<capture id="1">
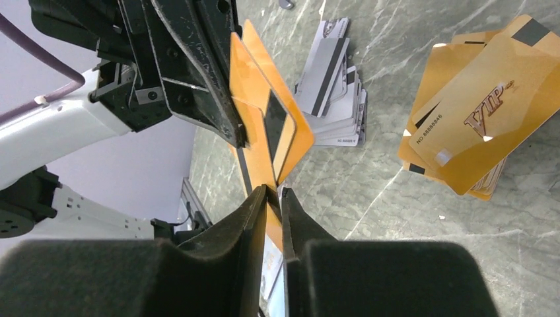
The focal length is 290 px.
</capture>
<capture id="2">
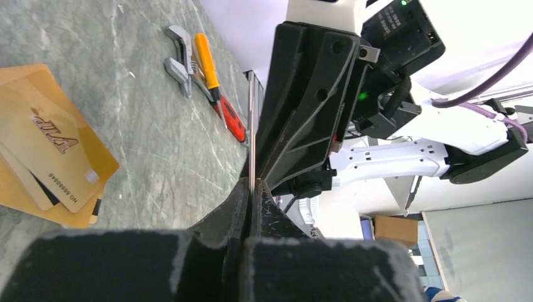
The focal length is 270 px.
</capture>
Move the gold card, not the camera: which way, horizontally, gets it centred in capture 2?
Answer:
Right
